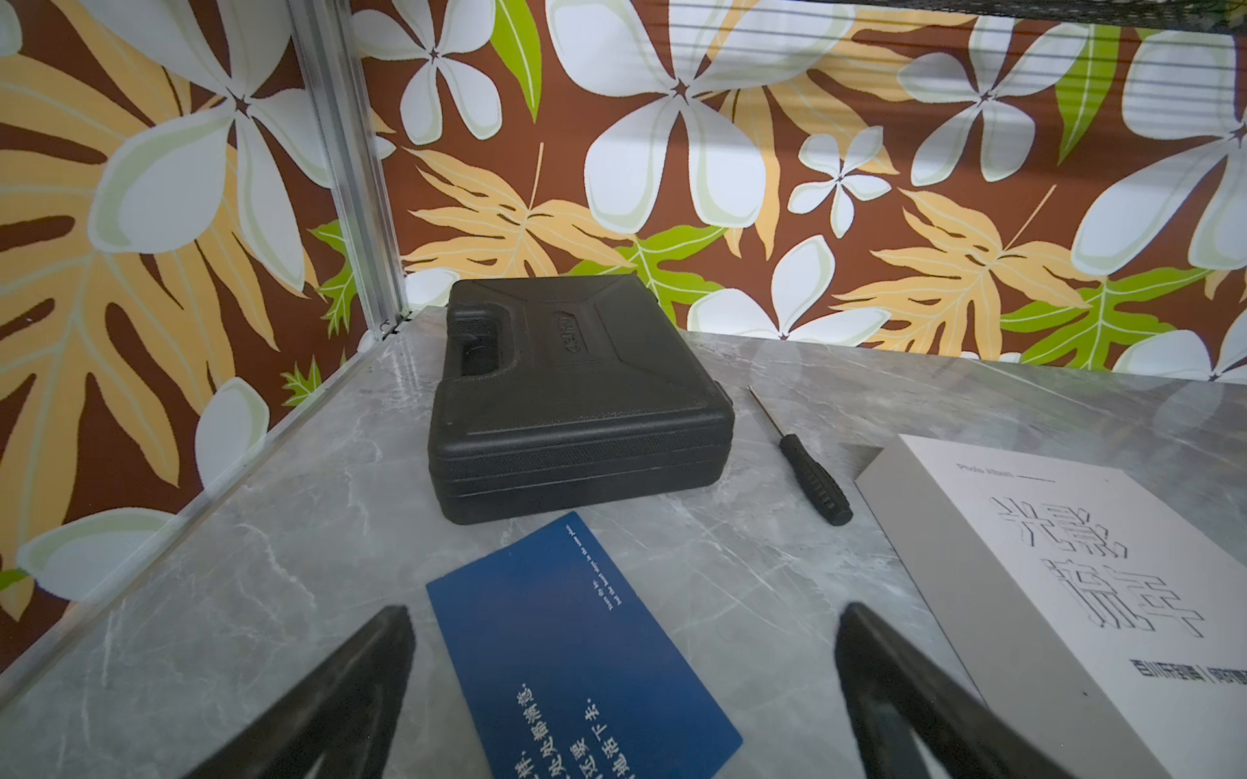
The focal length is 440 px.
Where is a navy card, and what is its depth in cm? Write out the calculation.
Location: (573, 648)
Opposite edges: (476, 727), (665, 633)
Apparent span = √((665 - 476)² + (727 - 633)²) = 211 px
Real span ≈ 9.4 cm
Depth = focal length × real span / apparent span = 440 × 9.4 / 211 = 19.6 cm
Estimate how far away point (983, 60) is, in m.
0.379
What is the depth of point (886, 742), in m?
0.081
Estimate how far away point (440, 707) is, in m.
0.193
